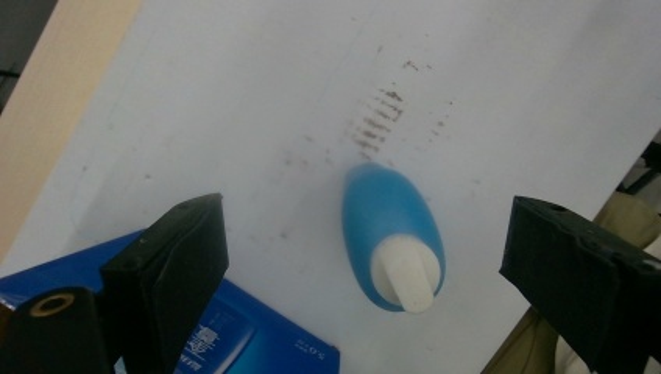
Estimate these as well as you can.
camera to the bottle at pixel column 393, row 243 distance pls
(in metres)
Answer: Roughly 0.165 m
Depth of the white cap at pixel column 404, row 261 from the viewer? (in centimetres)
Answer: Roughly 15.6 cm
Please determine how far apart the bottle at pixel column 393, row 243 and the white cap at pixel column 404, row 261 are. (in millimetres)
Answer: Roughly 11 mm
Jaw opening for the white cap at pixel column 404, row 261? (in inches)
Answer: Roughly 1.3 in
